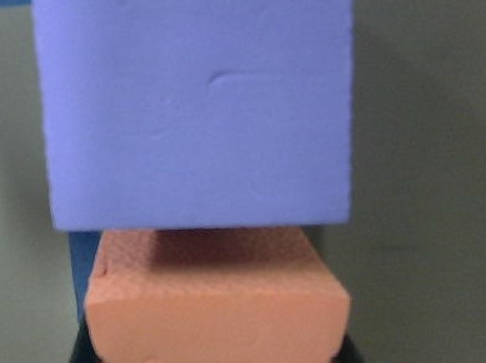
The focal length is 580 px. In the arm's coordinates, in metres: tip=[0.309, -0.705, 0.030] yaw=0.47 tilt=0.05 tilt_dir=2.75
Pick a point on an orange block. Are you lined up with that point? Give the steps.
Orange block: pixel (214, 361)
Spot straight below the gripper: (209, 336)
Offset right in the image ≈ 0.000 m
Offset up in the image ≈ 0.005 m (measured parallel to the ground, though from here the point appears below the landing spot)
Image right, in the arm's axes = (cos(yaw), sin(yaw)) = (cos(0.47), sin(0.47)) = (0.892, 0.453)
Image up, in the arm's axes = (-sin(yaw), cos(yaw)) = (-0.453, 0.892)
Move = offset right · image right + offset up · image up = 0.000 · (0.892, 0.453) + 0.005 · (-0.453, 0.892) = (-0.002, 0.004) m
New position = tip + move = (0.309, -0.705) + (-0.002, 0.004) = (0.307, -0.701) m
Distance to move = √((-0.002)² + 0.004²) = 0.004 m
Lined up (within 0.02 m)? 0.004 < 0.02, so yes
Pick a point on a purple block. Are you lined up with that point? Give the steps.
Purple block: pixel (195, 66)
Spot straight below the gripper: (209, 336)
Offset right in the image ≈ -0.004 m
Offset up in the image ≈ 0.070 m
Image right, in the arm's axes = (cos(yaw), sin(yaw)) = (cos(0.47), sin(0.47)) = (0.892, 0.453)
Image up, in the arm's axes = (-sin(yaw), cos(yaw)) = (-0.453, 0.892)
Move = offset right · image right + offset up · image up = -0.004 · (0.892, 0.453) + 0.070 · (-0.453, 0.892) = (-0.035, 0.061) m
New position = tip + move = (0.309, -0.705) + (-0.035, 0.061) = (0.274, -0.644) m
Distance to move = √((-0.035)² + 0.061²) = 0.070 m
Lined up (within 0.02 m)? 0.070 ≥ 0.02, so no
